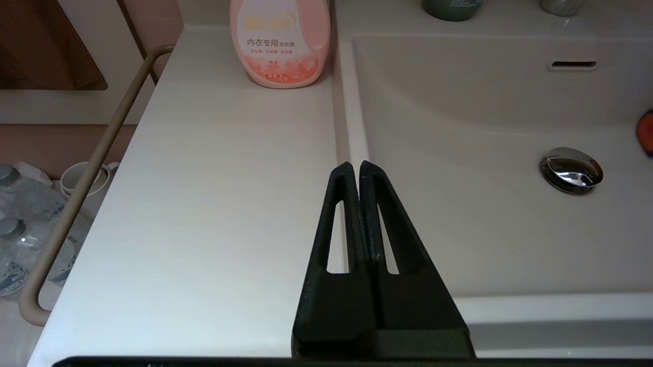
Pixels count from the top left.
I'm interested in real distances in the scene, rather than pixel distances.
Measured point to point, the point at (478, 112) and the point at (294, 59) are 283mm apart.
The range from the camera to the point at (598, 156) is 454mm.
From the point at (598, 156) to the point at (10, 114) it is 1031mm.
